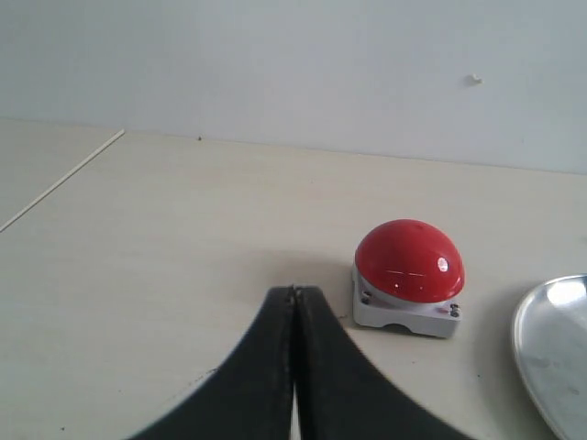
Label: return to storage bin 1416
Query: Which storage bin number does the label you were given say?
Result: Bin 1416
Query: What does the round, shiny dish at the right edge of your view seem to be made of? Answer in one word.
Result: Metal
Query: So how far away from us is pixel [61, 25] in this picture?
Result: approx. 651 millimeters
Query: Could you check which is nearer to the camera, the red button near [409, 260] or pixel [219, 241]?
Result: the red button near [409, 260]
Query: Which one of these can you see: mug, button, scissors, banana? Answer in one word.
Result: Button
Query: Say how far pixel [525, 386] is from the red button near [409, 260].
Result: approx. 118 millimeters
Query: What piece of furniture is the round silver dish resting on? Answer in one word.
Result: Table
